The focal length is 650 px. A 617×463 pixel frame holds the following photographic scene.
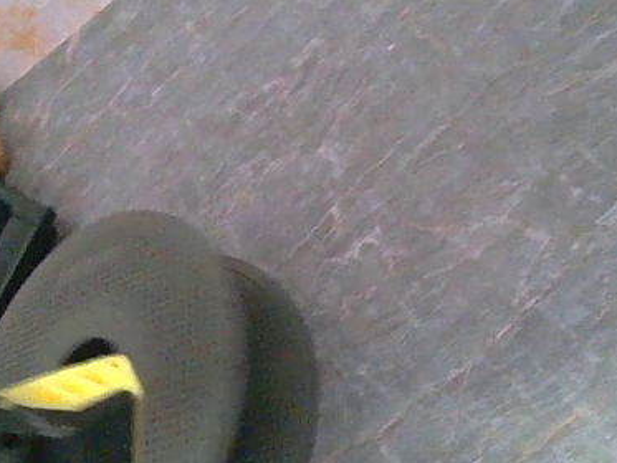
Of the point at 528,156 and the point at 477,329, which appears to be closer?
the point at 477,329

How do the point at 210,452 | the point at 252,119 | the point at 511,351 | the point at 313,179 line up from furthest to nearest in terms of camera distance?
the point at 252,119 → the point at 313,179 → the point at 511,351 → the point at 210,452

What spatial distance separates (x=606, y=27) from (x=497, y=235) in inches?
4.72

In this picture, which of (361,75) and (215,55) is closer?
(361,75)

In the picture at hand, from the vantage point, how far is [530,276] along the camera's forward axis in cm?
29.9

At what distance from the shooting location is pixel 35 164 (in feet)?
1.846

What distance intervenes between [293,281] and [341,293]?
33mm

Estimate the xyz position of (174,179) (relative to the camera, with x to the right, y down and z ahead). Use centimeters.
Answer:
(-9.4, -3.6, 45.8)

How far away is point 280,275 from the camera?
0.374 m

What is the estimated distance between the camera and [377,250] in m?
0.348

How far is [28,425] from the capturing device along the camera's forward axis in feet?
0.513

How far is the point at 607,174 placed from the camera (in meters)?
0.302

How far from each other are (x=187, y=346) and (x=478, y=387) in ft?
0.442

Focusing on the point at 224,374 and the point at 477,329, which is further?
the point at 477,329

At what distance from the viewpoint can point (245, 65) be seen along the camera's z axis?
46.9cm

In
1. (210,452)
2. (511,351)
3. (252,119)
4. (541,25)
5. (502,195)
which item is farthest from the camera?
(252,119)

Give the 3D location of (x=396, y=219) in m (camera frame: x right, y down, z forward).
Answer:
(0.047, -0.006, 0.350)

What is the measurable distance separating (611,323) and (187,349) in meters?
0.186

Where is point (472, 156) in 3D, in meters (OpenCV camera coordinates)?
(0.085, -0.039, 0.343)

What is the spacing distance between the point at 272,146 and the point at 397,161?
0.306 feet

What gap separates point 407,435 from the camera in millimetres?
296

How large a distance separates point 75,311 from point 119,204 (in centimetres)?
14.5

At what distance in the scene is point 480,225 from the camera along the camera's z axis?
32.3 cm
